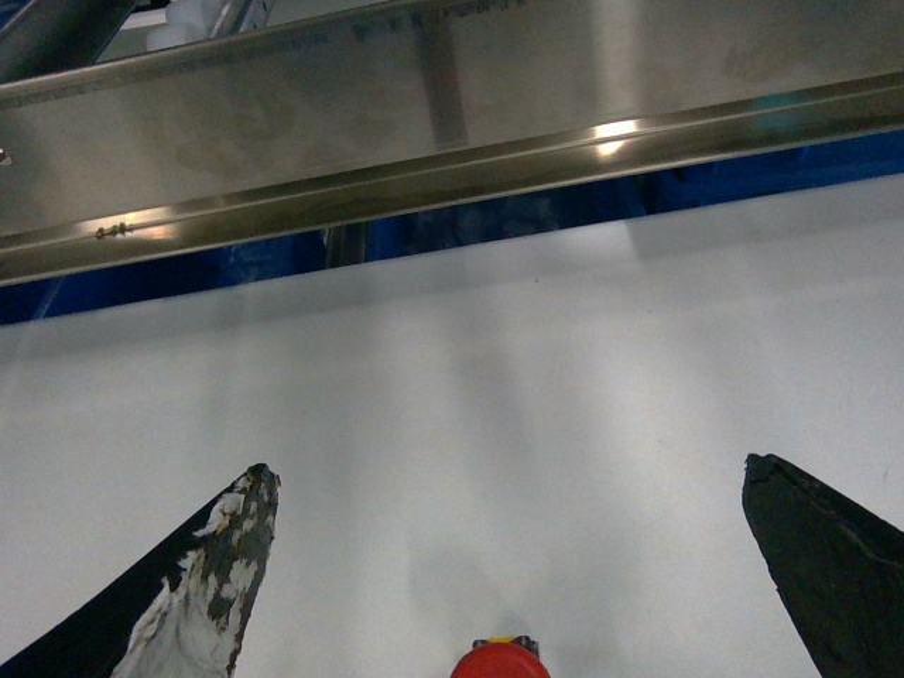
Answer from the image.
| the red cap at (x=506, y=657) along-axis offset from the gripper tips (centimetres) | 3.6 |
